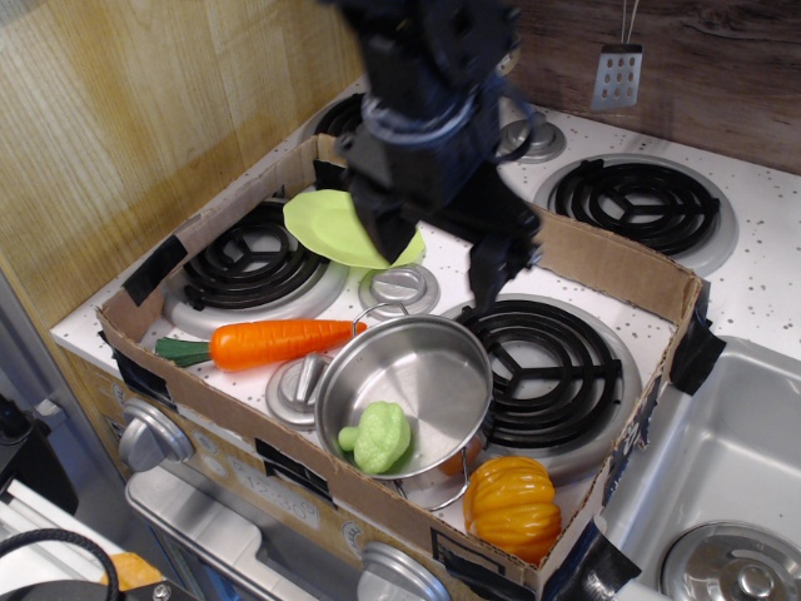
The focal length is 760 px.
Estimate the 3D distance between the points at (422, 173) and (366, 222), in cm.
6.4
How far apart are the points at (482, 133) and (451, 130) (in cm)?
3.8
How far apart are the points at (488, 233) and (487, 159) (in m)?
0.03
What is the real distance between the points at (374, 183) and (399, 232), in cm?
3.9
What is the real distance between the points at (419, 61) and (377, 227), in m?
0.12
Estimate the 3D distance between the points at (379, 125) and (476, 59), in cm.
4.2
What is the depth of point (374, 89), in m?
0.27
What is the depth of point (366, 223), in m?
0.36
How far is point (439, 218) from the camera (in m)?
0.33
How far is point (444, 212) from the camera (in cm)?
31.0
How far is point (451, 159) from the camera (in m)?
0.29
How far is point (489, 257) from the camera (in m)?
0.31
